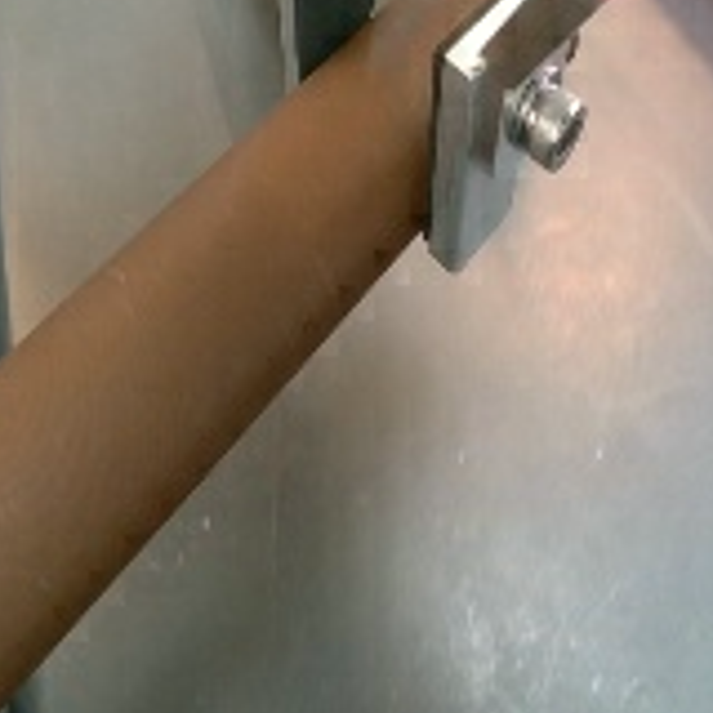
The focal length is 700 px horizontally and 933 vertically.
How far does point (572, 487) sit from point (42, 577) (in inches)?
6.06

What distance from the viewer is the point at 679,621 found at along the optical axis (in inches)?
7.78

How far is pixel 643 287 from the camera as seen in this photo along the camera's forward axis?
0.246 m

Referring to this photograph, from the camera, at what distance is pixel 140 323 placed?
0.385 feet

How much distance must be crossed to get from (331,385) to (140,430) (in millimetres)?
113

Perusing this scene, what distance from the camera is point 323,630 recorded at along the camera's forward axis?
193mm

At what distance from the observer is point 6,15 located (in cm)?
29.2

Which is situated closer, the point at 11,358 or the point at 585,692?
the point at 11,358

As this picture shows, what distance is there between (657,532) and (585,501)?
0.021 metres

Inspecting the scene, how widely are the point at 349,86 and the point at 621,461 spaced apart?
5.21 inches

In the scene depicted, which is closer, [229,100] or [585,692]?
[585,692]

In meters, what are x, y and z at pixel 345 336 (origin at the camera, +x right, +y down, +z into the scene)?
(-0.004, -0.005, 0.232)

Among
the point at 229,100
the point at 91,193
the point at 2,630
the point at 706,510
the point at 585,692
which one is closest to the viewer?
the point at 2,630

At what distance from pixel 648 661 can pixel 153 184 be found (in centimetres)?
20.0

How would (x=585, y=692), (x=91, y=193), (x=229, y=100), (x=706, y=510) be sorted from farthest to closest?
(x=229, y=100)
(x=91, y=193)
(x=706, y=510)
(x=585, y=692)

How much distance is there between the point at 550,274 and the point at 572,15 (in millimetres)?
135

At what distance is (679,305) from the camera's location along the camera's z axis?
0.796 ft

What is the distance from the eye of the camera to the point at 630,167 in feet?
0.884

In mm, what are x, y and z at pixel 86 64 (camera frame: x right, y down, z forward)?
(-112, -91, 282)

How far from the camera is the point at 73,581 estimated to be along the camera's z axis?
0.370 ft

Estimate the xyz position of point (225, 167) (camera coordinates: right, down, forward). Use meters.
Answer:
(-0.025, -0.028, 0.133)

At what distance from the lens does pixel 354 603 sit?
197 mm
